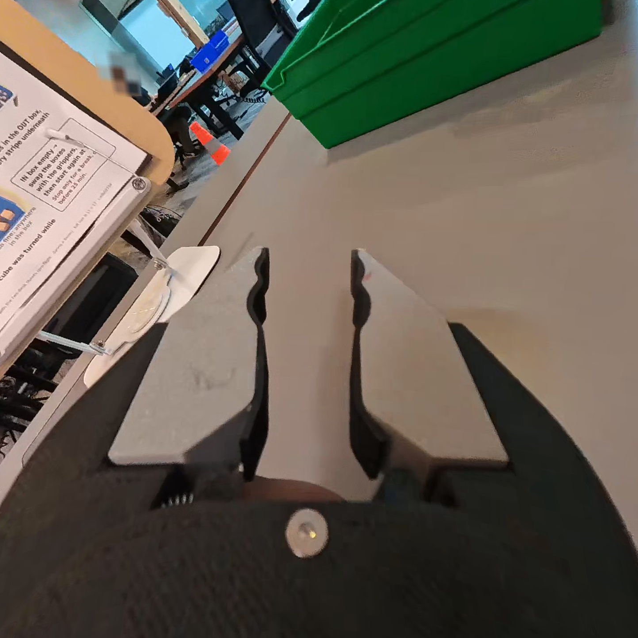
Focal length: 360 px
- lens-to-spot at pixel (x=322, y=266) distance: 29.8 centimetres.
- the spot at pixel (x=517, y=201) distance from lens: 21.3 centimetres.
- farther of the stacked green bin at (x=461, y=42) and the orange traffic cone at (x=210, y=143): The orange traffic cone.
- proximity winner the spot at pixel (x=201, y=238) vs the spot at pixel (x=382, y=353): The spot at pixel (x=382, y=353).
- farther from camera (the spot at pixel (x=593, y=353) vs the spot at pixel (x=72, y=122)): The spot at pixel (x=72, y=122).
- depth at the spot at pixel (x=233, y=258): 41.6 centimetres.
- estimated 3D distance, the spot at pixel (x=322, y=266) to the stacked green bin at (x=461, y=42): 21.0 centimetres.
